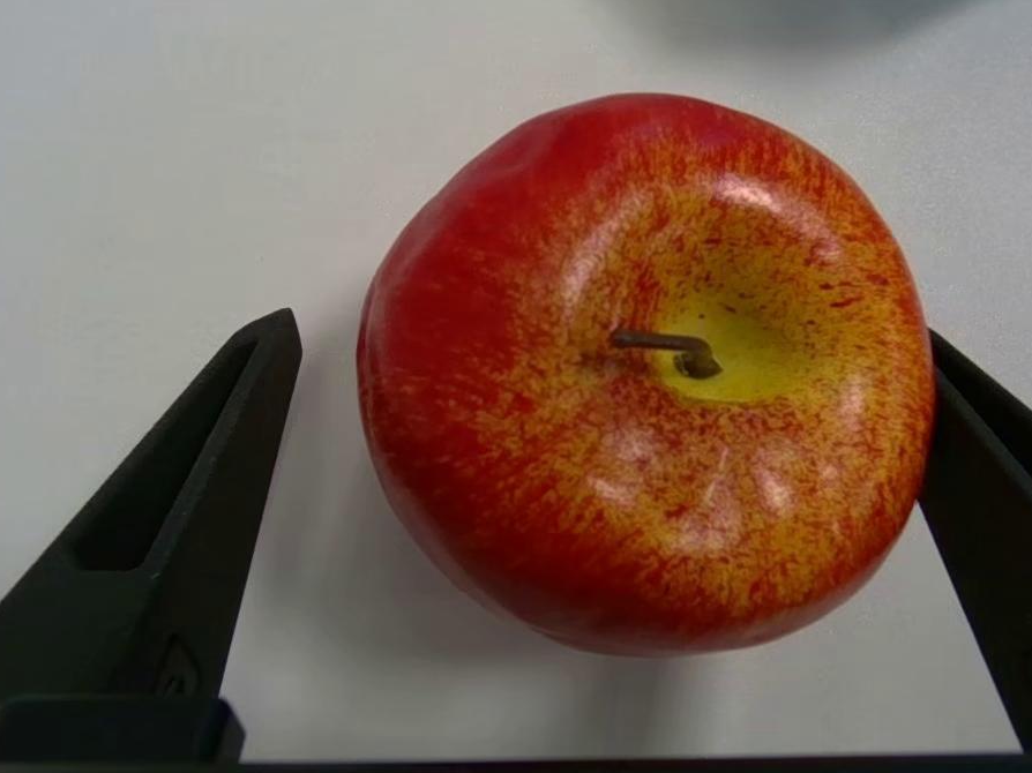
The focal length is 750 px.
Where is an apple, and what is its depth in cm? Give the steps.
Location: (648, 361)
Edges: (360, 404), (928, 345)
Apparent size = √((928 - 360)² + (404 - 345)²) = 571 px
Actual size ≈ 6.9 cm
Depth = focal length · actual size / apparent size = 750 · 6.9 / 571 = 9.1 cm
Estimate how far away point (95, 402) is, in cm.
13.7
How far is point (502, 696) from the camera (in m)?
0.140
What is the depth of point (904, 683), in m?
0.154
